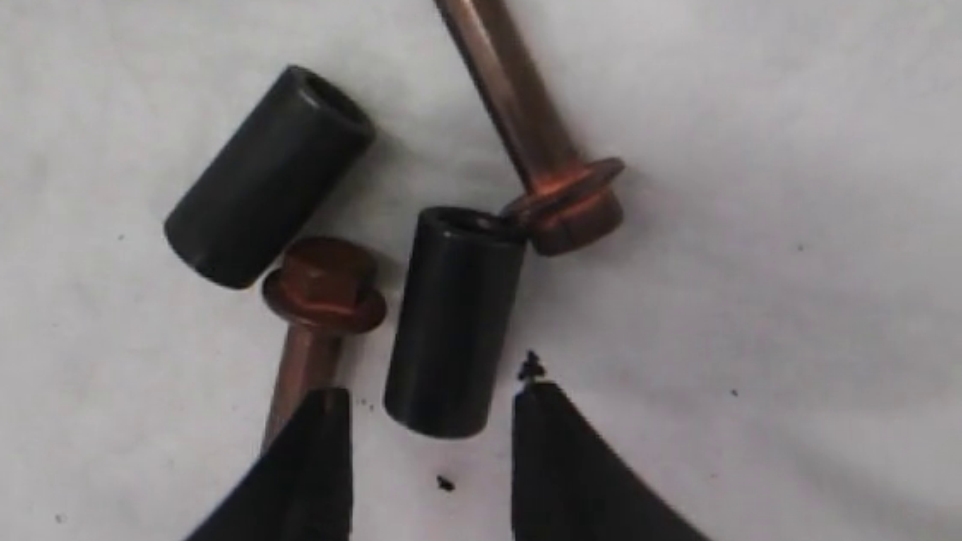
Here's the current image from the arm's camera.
Give me the longest visible dimension of the black sleeve at [452, 310]. Reply in plain English. Answer: About 3.6 centimeters.
What's the black sleeve at [452, 310]'s width? Reply in plain English. Answer: Probably around 1.7 centimeters.
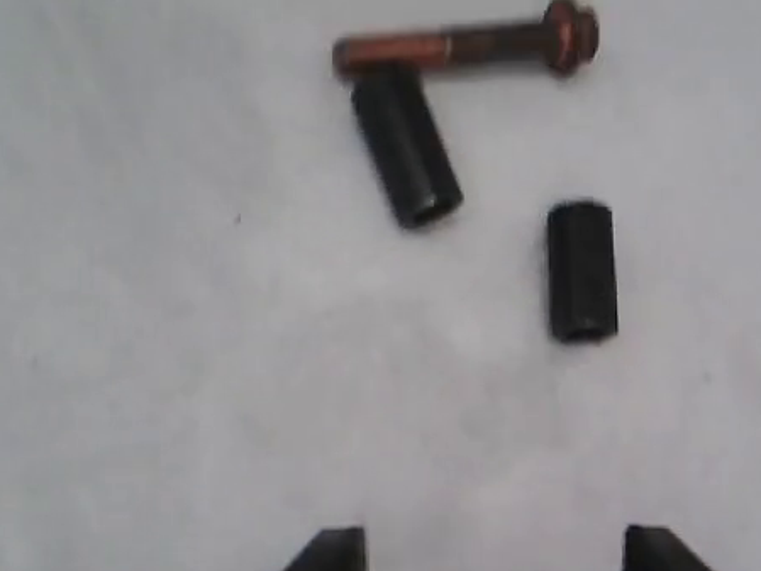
Give me the longest visible dimension of the lone sleeve at [585, 273]. Reply in plain English. Answer: About 3.8 centimeters.
What's the lone sleeve at [585, 273]'s width? Reply in plain English. Answer: Probably around 1.8 centimeters.
